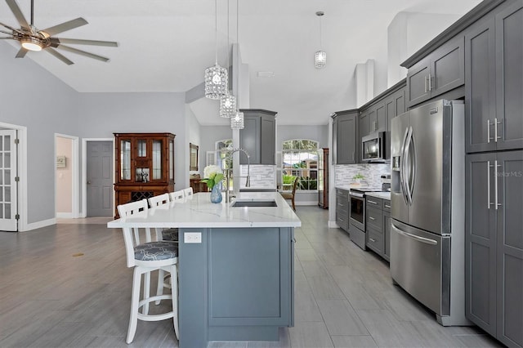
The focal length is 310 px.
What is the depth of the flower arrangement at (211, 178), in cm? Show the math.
Endpoints: (202, 182), (220, 167)
Real size ≈ 21.1 cm
Size in pixels = √((220 − 202)² + (182 − 167)²) = 23 px
Depth = focal length × real size ÷ size in pixels = 310 × 21.1 ÷ 23 = 284.4 cm
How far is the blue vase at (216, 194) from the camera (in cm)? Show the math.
Endpoints: (216, 184), (218, 203)
Real size ≈ 18.7 cm
Size in pixels = √((218 − 216)² + (203 − 184)²) = 19 px
Depth = focal length × real size ÷ size in pixels = 310 × 18.7 ÷ 19 = 305.1 cm
